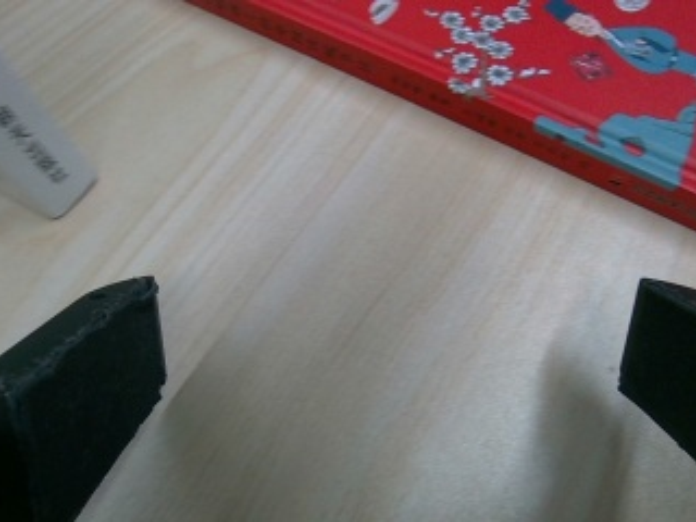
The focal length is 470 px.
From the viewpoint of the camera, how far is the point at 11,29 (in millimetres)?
152

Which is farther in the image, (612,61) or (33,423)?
(612,61)

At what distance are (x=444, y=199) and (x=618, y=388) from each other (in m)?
0.059

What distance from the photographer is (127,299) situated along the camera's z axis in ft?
0.235

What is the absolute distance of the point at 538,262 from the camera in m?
0.116

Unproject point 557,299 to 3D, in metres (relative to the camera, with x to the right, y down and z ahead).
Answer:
(0.050, 0.009, 0.111)

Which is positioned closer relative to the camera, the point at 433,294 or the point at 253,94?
the point at 433,294

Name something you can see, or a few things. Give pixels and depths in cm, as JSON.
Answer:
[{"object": "red book", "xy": [583, 98], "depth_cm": 12.5}]

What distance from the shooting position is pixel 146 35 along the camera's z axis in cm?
15.1

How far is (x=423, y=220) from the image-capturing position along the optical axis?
0.395 feet

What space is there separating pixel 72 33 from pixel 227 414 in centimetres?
13.3

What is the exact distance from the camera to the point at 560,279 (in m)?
0.114

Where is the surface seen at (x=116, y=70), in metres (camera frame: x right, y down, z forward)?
(-0.071, -0.058, 0.144)

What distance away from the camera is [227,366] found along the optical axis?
10.4cm

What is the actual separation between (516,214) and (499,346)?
0.118ft

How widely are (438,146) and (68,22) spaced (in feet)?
0.418

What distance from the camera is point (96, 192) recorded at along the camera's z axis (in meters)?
0.124

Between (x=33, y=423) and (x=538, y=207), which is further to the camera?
(x=538, y=207)
